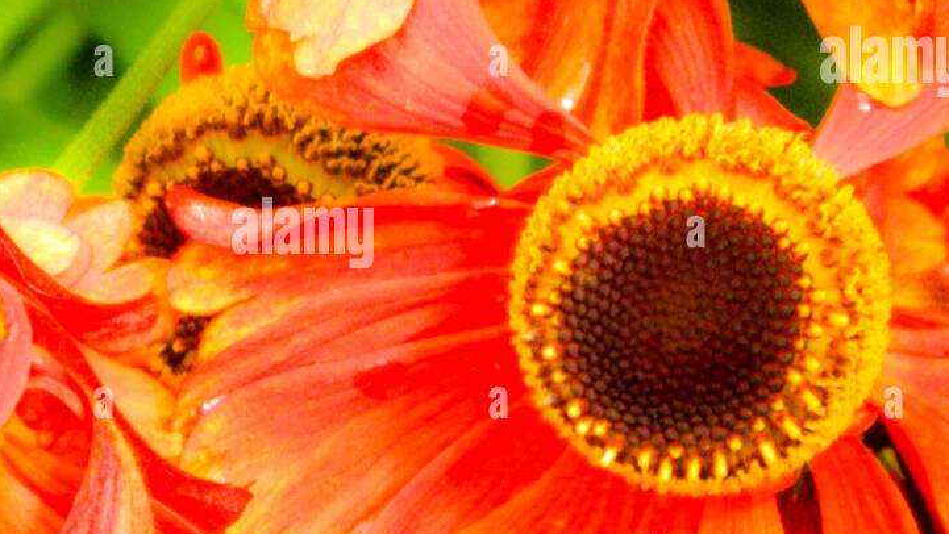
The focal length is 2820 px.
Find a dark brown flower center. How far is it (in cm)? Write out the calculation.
Pixel: (683, 322)
Edge pixels: (611, 432), (752, 216)
Apparent size = √((752 - 611)² + (432 - 216)²) = 258 px
Real size ≈ 1.3 cm
Depth = focal length · real size / apparent size = 2820 · 1.3 / 258 = 14.2 cm
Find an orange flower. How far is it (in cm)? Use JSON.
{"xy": [679, 408], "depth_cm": 14.6}
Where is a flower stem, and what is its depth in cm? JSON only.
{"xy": [150, 62], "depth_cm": 15.2}
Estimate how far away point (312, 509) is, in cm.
14.6
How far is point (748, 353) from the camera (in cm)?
14.5
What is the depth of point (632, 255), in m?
0.15
